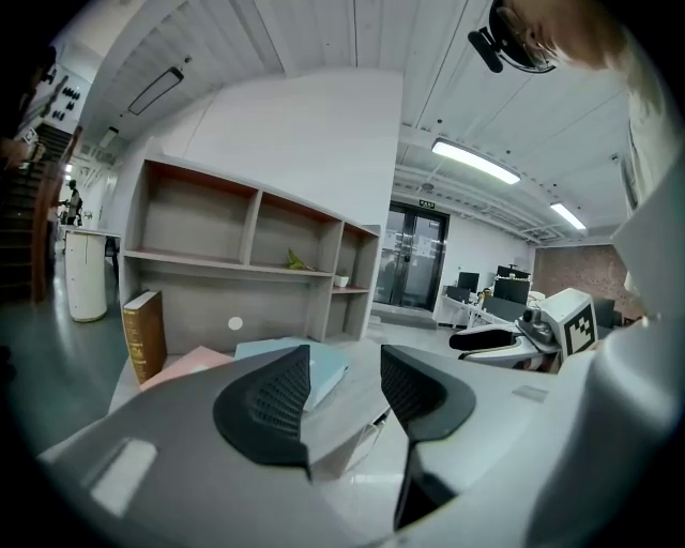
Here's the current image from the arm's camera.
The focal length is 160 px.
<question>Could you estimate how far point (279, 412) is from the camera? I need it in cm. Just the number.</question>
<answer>6.1</answer>
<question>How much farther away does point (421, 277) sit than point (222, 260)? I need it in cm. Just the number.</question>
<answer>315.9</answer>
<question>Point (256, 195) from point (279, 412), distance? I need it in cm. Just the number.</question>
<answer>46.5</answer>
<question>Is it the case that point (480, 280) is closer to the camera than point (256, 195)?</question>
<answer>no</answer>
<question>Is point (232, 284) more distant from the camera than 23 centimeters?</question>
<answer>yes</answer>
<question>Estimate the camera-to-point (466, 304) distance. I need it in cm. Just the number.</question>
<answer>246.5</answer>
